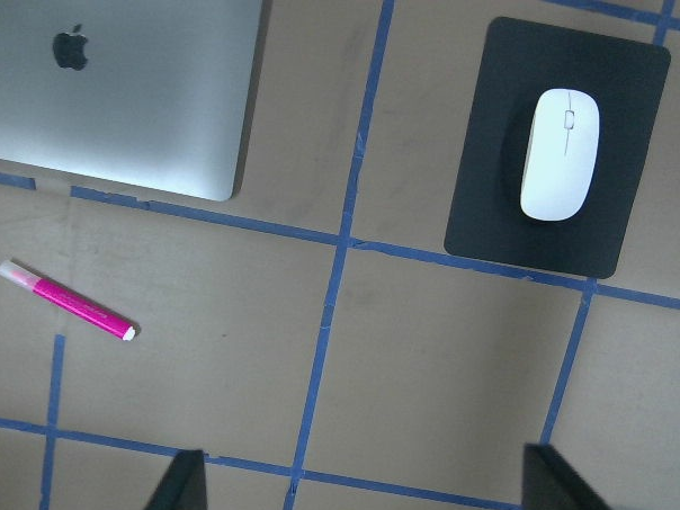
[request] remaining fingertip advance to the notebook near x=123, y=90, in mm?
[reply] Still 309 millimeters.
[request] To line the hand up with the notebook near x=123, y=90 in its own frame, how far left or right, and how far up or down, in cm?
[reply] Move 18.3 centimeters to the left and 17.9 centimeters up.
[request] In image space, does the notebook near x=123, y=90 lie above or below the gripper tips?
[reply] The notebook near x=123, y=90 appears above the gripper tips in the photo.
